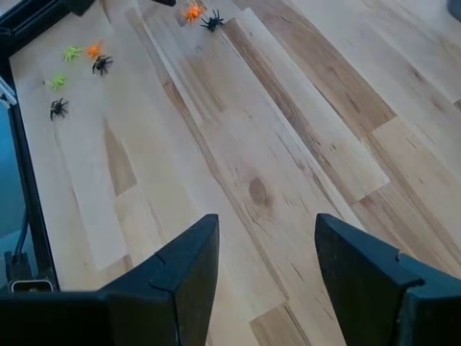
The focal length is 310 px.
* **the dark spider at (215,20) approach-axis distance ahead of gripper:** 35.5 centimeters
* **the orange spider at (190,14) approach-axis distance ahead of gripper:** 37.7 centimeters
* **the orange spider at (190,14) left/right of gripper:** left
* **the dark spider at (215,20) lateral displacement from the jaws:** 4.6 centimeters left
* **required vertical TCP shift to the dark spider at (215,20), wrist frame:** 10.0 centimeters up
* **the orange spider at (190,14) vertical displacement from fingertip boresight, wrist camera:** 10.9 centimeters up
